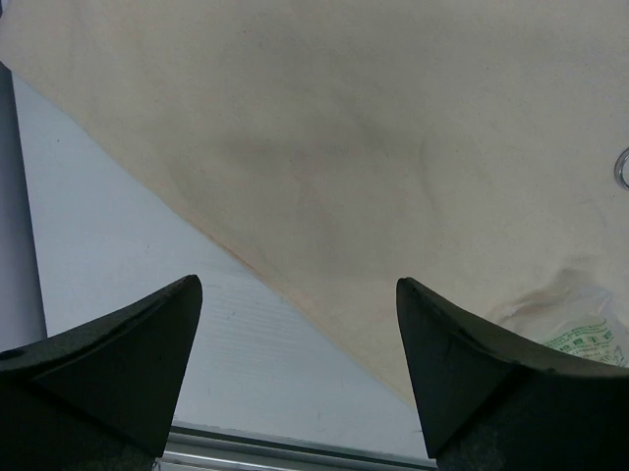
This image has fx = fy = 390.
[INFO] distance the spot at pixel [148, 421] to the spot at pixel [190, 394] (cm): 24.0
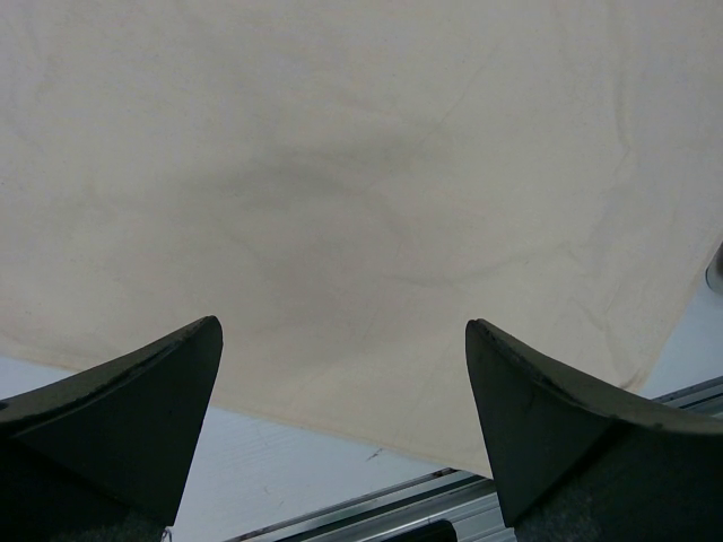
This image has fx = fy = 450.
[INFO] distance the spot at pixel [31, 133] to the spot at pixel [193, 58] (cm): 10.5
